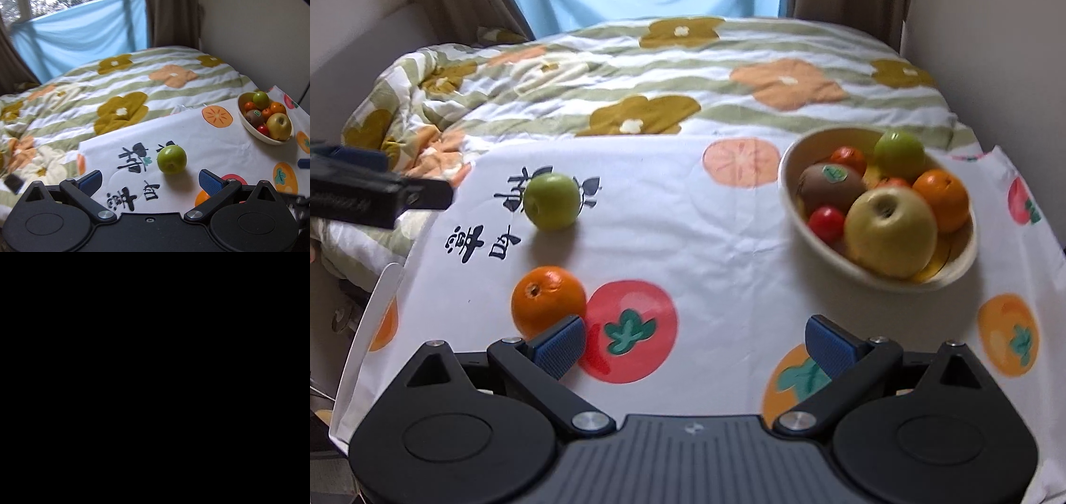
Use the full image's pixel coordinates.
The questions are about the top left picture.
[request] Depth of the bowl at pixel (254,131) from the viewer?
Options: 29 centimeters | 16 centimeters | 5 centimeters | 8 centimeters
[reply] 29 centimeters
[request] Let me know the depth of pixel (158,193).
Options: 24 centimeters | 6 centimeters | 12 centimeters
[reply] 24 centimeters
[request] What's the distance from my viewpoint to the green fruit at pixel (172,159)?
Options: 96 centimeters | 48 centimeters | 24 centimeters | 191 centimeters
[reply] 24 centimeters
